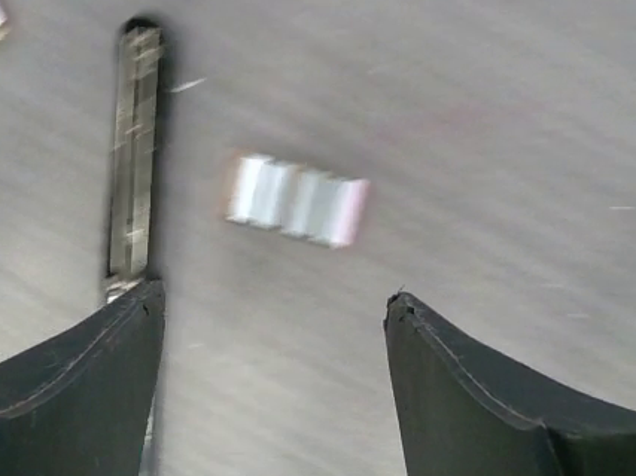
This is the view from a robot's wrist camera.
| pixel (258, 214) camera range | 32.4 centimeters |
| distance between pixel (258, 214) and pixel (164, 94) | 8.7 centimeters |
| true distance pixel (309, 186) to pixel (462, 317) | 11.1 centimeters |
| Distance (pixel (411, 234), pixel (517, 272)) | 6.2 centimeters |
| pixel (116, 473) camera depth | 10.9 centimeters |
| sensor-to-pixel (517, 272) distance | 32.7 centimeters |
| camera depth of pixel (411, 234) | 32.6 centimeters |
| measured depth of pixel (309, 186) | 32.1 centimeters |
